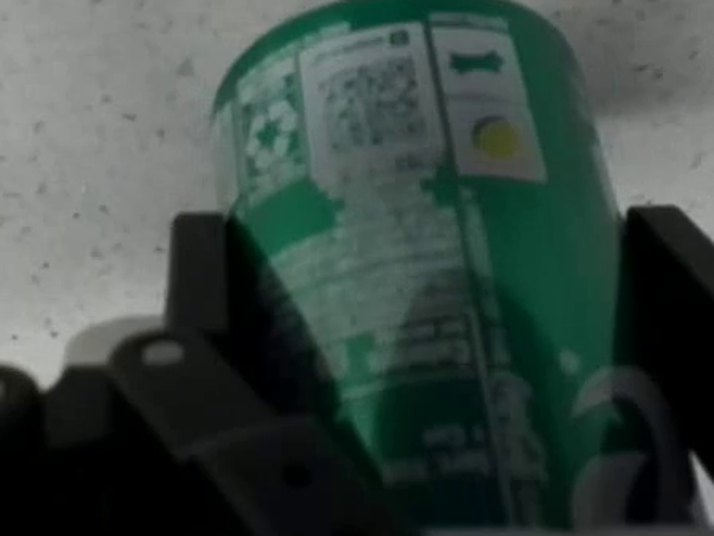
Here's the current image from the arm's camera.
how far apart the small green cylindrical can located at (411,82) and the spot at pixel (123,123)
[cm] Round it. 7 centimeters or so.
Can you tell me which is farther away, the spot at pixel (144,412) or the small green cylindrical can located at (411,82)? the small green cylindrical can located at (411,82)
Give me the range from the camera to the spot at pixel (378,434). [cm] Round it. I'd say 14 centimeters.
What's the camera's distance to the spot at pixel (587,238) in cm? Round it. Close to 15 centimeters.
